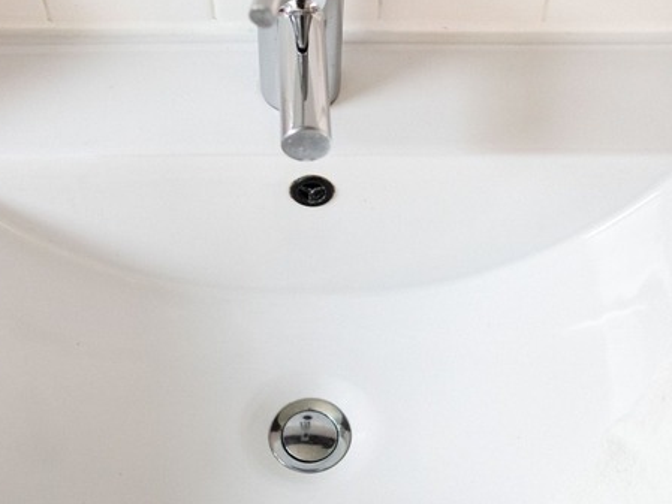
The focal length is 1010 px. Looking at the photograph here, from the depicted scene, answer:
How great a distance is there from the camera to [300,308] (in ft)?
2.50

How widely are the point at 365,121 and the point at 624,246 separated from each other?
202 mm

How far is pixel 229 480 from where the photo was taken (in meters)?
0.69

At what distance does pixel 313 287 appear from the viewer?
2.51ft

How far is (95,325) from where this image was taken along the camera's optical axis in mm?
725

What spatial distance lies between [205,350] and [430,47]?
29 centimetres

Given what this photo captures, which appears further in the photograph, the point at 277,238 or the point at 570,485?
the point at 277,238

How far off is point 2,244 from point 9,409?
0.41 feet

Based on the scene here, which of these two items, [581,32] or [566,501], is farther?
[581,32]

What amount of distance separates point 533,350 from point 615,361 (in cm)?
6

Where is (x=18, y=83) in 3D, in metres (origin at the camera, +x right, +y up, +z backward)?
(-0.24, 0.13, -0.76)

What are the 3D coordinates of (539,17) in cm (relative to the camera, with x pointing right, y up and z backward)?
(16, 18, -78)

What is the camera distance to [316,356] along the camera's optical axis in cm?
75

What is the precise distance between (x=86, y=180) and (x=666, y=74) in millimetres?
439

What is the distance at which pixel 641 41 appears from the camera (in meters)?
0.79

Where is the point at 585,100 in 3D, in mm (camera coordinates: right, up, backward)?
(183, 111, -749)

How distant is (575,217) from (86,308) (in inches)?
14.2

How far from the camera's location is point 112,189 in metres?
0.72

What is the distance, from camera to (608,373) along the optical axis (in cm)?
67

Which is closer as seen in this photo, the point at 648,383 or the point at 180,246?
the point at 648,383

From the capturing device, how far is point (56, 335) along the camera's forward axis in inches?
27.9
